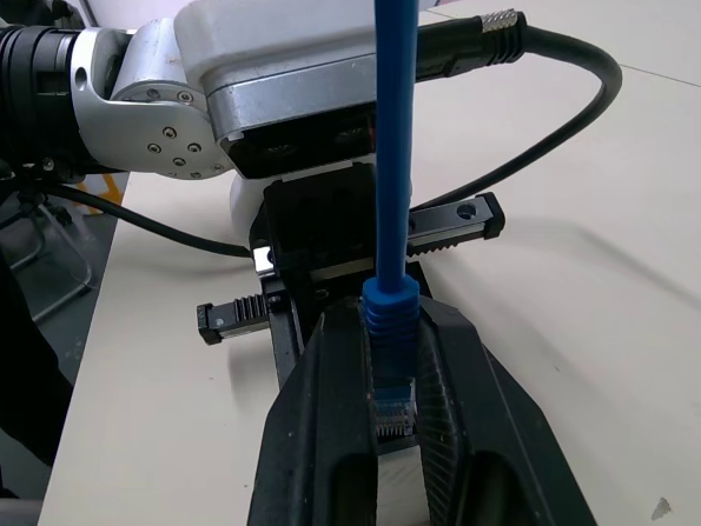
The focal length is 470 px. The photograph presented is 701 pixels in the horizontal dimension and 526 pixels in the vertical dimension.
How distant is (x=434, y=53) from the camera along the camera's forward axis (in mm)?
117

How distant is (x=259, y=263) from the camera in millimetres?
137

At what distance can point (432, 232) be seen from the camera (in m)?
0.15

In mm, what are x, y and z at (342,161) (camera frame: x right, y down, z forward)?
(-2, -27, 127)

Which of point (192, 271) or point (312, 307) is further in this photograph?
point (192, 271)

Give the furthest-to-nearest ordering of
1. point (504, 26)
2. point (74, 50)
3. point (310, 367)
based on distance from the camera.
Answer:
point (74, 50), point (504, 26), point (310, 367)

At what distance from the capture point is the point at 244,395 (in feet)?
0.57

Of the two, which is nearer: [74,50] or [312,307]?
[312,307]

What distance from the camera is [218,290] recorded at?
0.744 feet

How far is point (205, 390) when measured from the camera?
179 mm

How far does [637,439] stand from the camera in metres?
0.15

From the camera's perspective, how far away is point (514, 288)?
207mm

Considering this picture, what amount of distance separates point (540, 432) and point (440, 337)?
0.02m

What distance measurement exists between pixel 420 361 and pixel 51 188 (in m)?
0.20

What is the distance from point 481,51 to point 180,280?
18.2 centimetres

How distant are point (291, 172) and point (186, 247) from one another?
159mm

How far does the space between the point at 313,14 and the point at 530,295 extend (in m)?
0.15

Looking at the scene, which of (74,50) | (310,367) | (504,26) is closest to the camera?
(310,367)

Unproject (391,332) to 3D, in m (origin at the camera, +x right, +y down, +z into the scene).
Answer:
(0.008, 0.013, 0.085)

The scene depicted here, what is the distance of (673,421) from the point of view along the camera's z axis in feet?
0.51

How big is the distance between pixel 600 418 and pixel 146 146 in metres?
0.21

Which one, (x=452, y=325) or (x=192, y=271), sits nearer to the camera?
(x=452, y=325)

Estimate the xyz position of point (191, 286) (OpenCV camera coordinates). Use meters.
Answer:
(-0.080, 0.012, 0.232)
